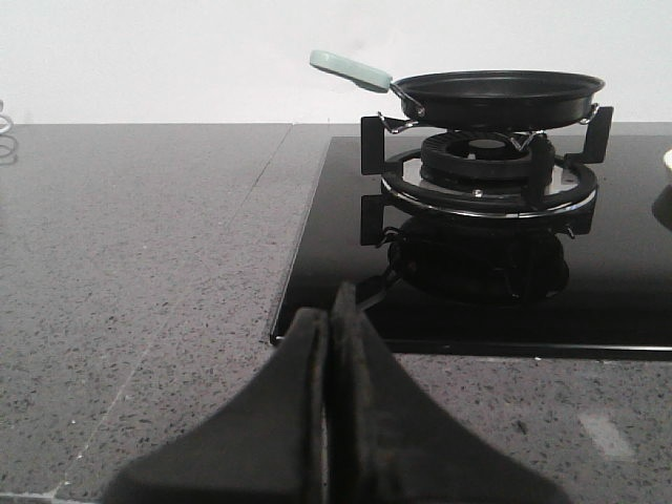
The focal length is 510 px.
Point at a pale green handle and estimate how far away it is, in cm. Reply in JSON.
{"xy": [349, 70], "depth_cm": 37.2}
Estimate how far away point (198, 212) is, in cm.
42.2
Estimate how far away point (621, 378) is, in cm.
22.6
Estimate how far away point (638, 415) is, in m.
0.206
